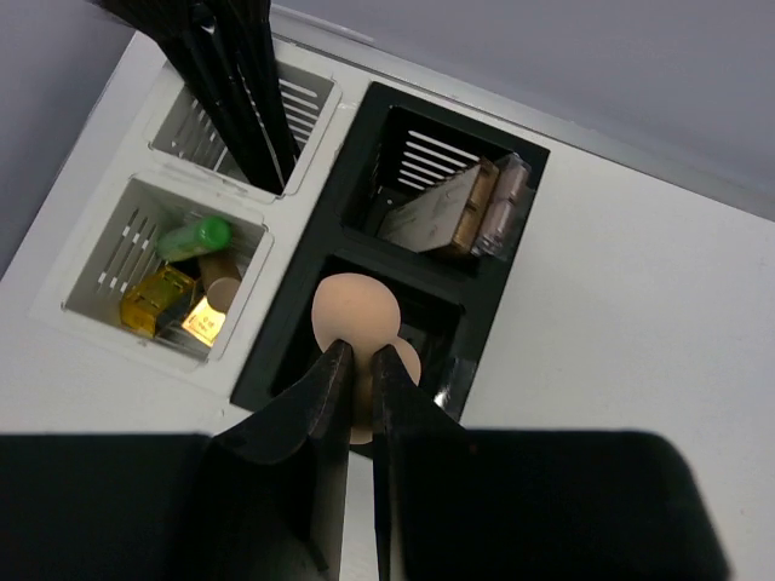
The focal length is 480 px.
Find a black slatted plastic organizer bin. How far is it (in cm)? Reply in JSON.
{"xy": [287, 345], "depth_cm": 23.0}
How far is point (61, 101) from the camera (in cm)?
38.4
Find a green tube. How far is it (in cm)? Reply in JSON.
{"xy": [196, 236], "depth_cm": 24.9}
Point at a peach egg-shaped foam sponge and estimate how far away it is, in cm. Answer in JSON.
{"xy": [354, 312], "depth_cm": 14.5}
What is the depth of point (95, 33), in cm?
39.3
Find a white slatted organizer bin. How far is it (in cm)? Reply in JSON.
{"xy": [183, 189], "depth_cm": 24.0}
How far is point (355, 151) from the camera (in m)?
0.252
